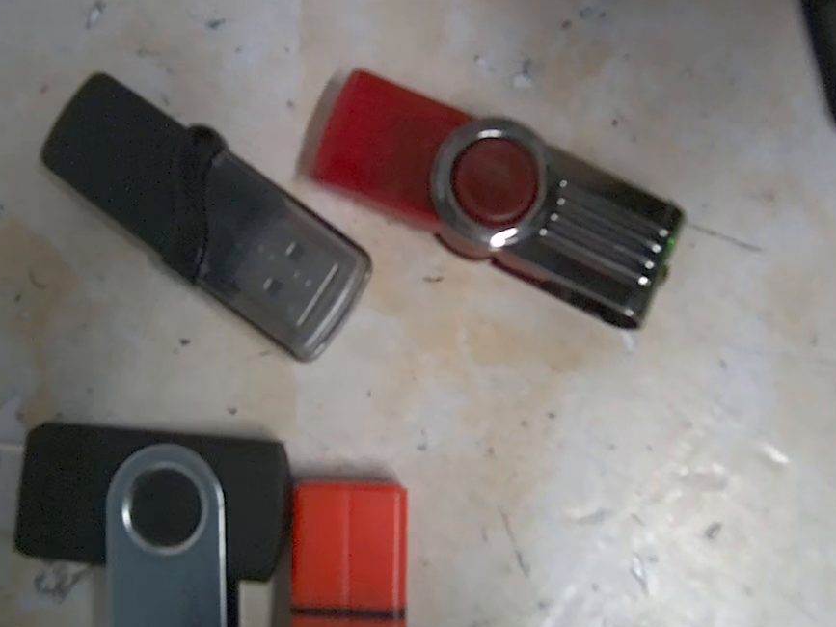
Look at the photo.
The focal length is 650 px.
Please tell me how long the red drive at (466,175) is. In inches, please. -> 2.1 inches
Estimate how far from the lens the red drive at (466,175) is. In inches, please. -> 3.6 inches
